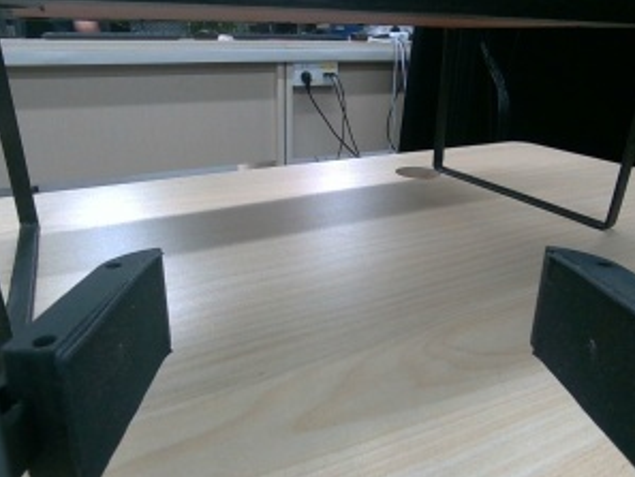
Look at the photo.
Question: If I'm looking through this camera, how far away is the surface at (x=56, y=88)?
A: 4 feet
B: 2 feet
Answer: A: 4 feet

Question: If I'm looking through this camera, how far away is the surface at (x=400, y=54)?
A: 3 feet
B: 8 feet
C: 5 feet
Answer: C: 5 feet

Question: If I'm looking through this camera, how far away is the surface at (x=195, y=159)?
A: 12 feet
B: 8 feet
C: 20 feet
D: 5 feet
Answer: D: 5 feet

Question: If I'm looking through this camera, how far away is the surface at (x=249, y=125)?
A: 5 feet
B: 3 feet
Answer: A: 5 feet

Question: If I'm looking through this camera, how far away is the surface at (x=107, y=58)?
A: 4 feet
B: 7 feet
C: 2 feet
Answer: A: 4 feet

Question: If I'm looking through this camera, how far away is the surface at (x=426, y=86)?
A: 4 feet
B: 14 feet
C: 26 feet
D: 8 feet
Answer: A: 4 feet

Question: The surface at (x=165, y=86) — depth?
A: 4 feet
B: 6 feet
C: 2 feet
D: 3 feet
Answer: A: 4 feet

